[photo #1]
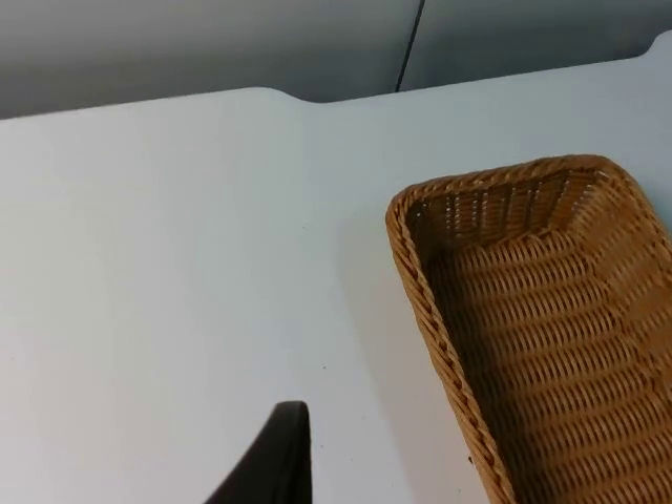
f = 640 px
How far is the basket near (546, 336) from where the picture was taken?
Close to 46.9 centimetres.
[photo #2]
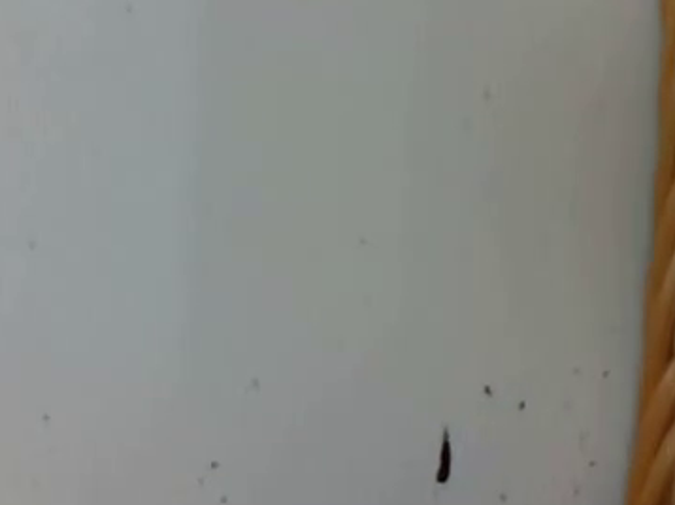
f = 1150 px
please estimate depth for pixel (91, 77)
Looks like 10.3 centimetres.
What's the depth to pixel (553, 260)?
About 13.0 centimetres from the camera.
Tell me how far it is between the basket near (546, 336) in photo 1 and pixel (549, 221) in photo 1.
approx 9.7 centimetres
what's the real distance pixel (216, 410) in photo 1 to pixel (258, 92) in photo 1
Around 28.3 centimetres, point to point.
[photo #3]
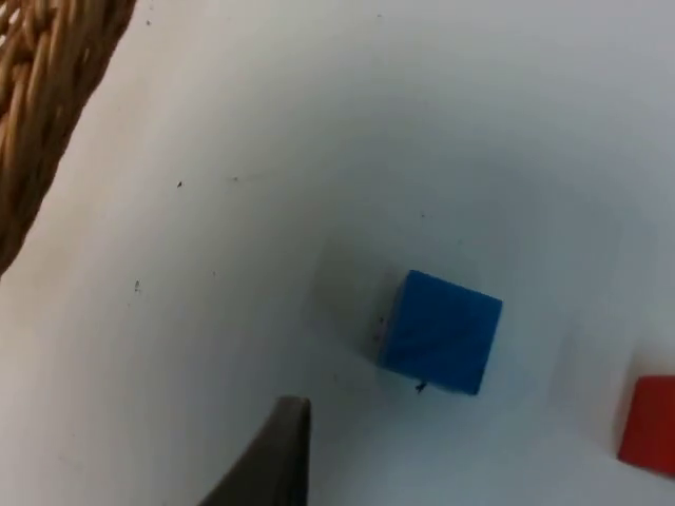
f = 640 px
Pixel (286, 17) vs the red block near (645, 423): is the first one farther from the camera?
yes
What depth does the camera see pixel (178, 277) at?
Around 34.5 centimetres.
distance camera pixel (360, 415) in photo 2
Its depth is about 12.0 centimetres.
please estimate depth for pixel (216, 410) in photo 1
Close to 42.2 centimetres.
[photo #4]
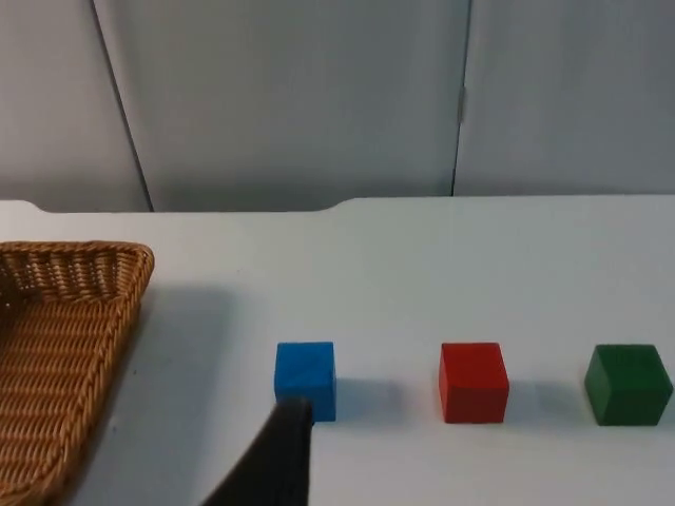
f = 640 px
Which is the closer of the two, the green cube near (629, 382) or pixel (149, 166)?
Going with the green cube near (629, 382).
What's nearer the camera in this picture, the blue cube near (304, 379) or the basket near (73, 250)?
The blue cube, by the look of it.
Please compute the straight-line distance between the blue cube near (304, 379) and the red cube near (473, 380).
The distance is about 13.1 centimetres.
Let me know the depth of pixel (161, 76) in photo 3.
Depth: 36.9 centimetres.
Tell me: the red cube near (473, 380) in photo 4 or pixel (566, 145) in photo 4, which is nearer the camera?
Should be the red cube near (473, 380) in photo 4.
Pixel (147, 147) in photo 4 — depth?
Pixel (147, 147) in photo 4 sits about 78.1 centimetres away.
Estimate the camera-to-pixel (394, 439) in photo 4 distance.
51.8 centimetres or so.
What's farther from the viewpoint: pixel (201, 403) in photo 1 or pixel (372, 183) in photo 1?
I'd go with pixel (372, 183) in photo 1.
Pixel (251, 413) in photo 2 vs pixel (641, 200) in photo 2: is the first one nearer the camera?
yes
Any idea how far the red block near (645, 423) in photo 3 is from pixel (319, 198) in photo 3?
Roughly 20.2 centimetres in a straight line.
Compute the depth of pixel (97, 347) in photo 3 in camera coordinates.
Roughly 33.6 centimetres from the viewpoint.
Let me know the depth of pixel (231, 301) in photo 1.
I'd estimate 46.1 centimetres.
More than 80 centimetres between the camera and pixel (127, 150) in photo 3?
no
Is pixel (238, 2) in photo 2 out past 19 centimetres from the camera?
no
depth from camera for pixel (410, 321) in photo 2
It's about 12.2 centimetres away.
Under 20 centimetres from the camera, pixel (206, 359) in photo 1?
no
